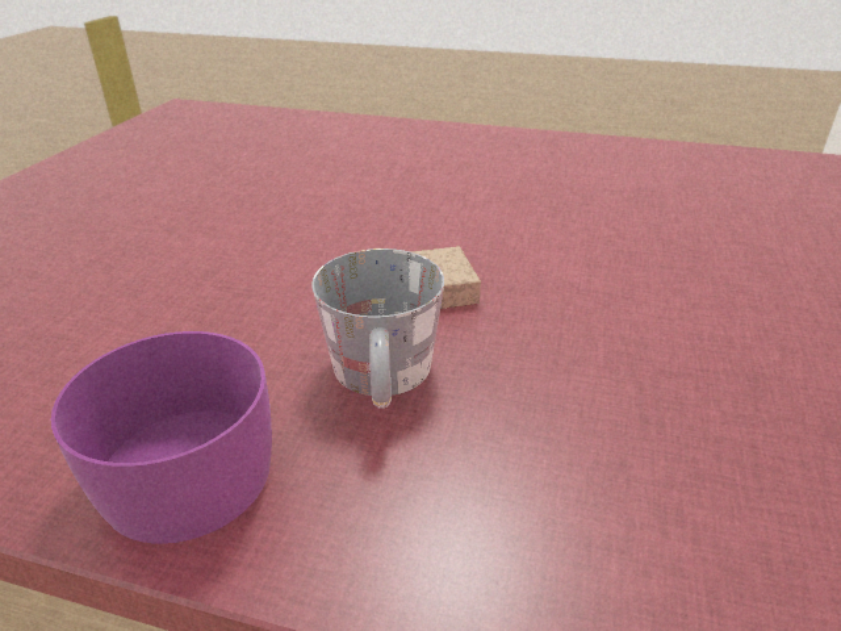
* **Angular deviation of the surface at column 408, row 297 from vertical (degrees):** 7 deg
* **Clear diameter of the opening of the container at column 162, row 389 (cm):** 9 centimeters
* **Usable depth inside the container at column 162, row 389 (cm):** 5 centimeters
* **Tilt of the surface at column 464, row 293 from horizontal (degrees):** 90 deg
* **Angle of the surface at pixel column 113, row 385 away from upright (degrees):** 2 deg
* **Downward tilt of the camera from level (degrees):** 34 deg
